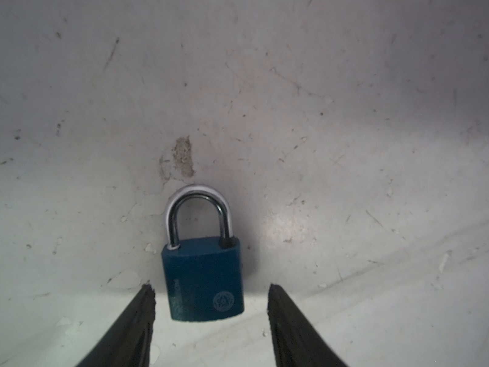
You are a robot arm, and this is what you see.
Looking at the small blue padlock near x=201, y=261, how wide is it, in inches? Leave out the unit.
1.4
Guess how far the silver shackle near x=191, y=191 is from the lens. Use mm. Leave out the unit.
98
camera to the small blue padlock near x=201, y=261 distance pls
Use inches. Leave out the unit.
3.7
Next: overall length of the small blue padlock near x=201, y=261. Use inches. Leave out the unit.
2.4
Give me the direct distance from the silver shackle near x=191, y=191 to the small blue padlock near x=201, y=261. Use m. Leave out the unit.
0.030
